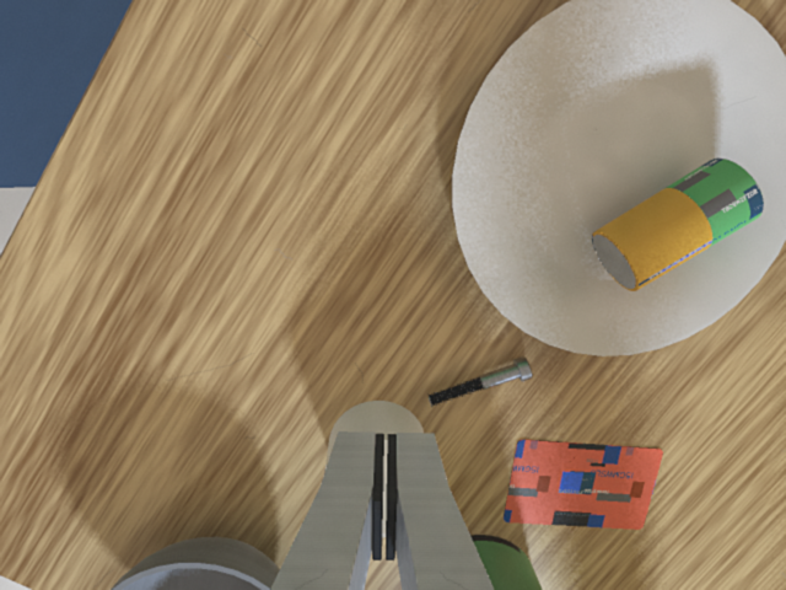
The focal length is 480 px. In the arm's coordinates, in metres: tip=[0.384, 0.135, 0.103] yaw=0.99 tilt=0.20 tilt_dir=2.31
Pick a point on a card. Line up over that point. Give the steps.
Card: at (581, 484)
Spot straight below the gripper: (375, 320)
Offset right in the image ~ 0.119 m
Offset up in the image ~ -0.099 m
Image right, in the arm's axes = (cos(yaw), sin(yaw)) = (cos(0.99), sin(0.99)) = (0.549, 0.836)
Image up, in the arm's axes = (-sin(yaw), cos(yaw)) = (-0.836, 0.549)
Move = offset right * image right + offset up * image up = 0.119 * (0.549, 0.836) + (-0.099) * (-0.836, 0.549) = (0.148, 0.045) m
Target = tip + move = (0.384, 0.135) + (0.148, 0.045) = (0.532, 0.180) m
Distance to move = sqrt(0.148**2 + 0.045**2) = 0.155 m
Lined up already (within 0.02 m)? 0.155 >= 0.02, so no
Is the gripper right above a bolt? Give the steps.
Bolt: at (485, 381)
Spot straight below the gripper: (375, 320)
Offset right in the image ~ 0.057 m
Offset up in the image ~ -0.030 m
Image right, in the arm's axes = (cos(yaw), sin(yaw)) = (cos(0.99), sin(0.99)) = (0.549, 0.836)
Image up, in the arm's axes = (-sin(yaw), cos(yaw)) = (-0.836, 0.549)
Move = offset right * image right + offset up * image up = 0.057 * (0.549, 0.836) + (-0.030) * (-0.836, 0.549) = (0.056, 0.031) m
Target = tip + move = (0.384, 0.135) + (0.056, 0.031) = (0.440, 0.166) m
Distance to move = sqrt(0.056**2 + 0.031**2) = 0.064 m
Lined up (within 0.02 m)? 0.064 >= 0.02, so no
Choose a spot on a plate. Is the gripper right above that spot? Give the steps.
Plate: at (608, 149)
Spot straight below the gripper: (375, 320)
Offset right in the image ~ 0.110 m
Offset up in the image ~ 0.086 m
Image right, in the arm's axes = (cos(yaw), sin(yaw)) = (cos(0.99), sin(0.99)) = (0.549, 0.836)
Image up, in the arm's axes = (-sin(yaw), cos(yaw)) = (-0.836, 0.549)
Move = offset right * image right + offset up * image up = 0.110 * (0.549, 0.836) + 0.086 * (-0.836, 0.549) = (-0.012, 0.139) m
Target = tip + move = (0.384, 0.135) + (-0.012, 0.139) = (0.372, 0.274) m
Distance to move = sqrt((-0.012)**2 + 0.139**2) = 0.140 m
Lined up (within 0.02 m)? 0.140 >= 0.02, so no
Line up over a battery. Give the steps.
Battery: at (678, 223)
Spot straight below the gripper: (375, 320)
Offset right in the image ~ 0.127 m
Offset up in the image ~ 0.055 m
Image right, in the arm's axes = (cos(yaw), sin(yaw)) = (cos(0.99), sin(0.99)) = (0.549, 0.836)
Image up, in the arm's axes = (-sin(yaw), cos(yaw)) = (-0.836, 0.549)
Move = offset right * image right + offset up * image up = 0.127 * (0.549, 0.836) + 0.055 * (-0.836, 0.549) = (0.024, 0.136) m
Target = tip + move = (0.384, 0.135) + (0.024, 0.136) = (0.408, 0.271) m
Distance to move = sqrt(0.024**2 + 0.136**2) = 0.138 m
Lined up already (within 0.02 m)? 0.138 >= 0.02, so no
